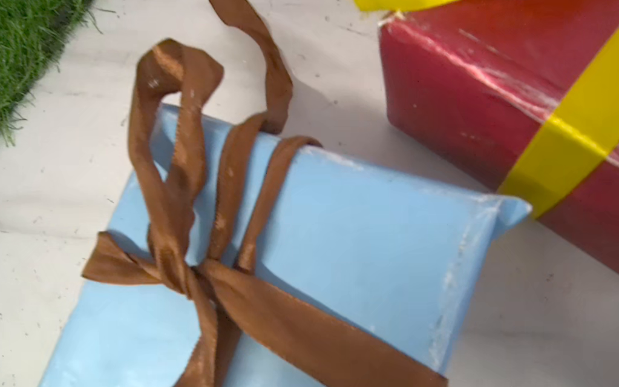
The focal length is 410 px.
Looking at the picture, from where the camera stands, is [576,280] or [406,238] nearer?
[406,238]

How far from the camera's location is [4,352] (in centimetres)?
22.7

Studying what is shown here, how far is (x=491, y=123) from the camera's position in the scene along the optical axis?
159 mm

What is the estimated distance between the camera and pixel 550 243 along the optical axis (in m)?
0.199

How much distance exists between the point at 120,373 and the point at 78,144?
0.604ft

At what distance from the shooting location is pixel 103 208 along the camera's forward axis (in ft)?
0.809

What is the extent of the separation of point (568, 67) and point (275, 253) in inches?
4.25

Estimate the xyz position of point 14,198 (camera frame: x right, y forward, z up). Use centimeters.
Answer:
(-20.4, 26.2, -0.3)

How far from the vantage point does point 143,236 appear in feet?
0.472

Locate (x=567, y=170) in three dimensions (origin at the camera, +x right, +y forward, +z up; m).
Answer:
(0.085, 0.148, 0.006)

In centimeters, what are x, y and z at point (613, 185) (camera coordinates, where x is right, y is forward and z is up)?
(9.4, 14.0, 0.1)

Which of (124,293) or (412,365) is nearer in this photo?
(412,365)

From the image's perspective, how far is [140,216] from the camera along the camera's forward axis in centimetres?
14.7

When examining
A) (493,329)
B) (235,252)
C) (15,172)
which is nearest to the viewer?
(235,252)

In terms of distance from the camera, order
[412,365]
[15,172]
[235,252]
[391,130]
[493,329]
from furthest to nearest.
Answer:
[15,172] → [391,130] → [493,329] → [235,252] → [412,365]

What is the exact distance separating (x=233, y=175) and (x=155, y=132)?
1.56 inches

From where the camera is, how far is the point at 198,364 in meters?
0.122

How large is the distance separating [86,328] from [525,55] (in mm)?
176

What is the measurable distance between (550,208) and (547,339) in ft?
0.185

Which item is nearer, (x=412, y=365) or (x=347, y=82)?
(x=412, y=365)

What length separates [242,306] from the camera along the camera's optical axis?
12.3 centimetres

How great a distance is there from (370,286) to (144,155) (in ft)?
0.292

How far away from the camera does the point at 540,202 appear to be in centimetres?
17.3
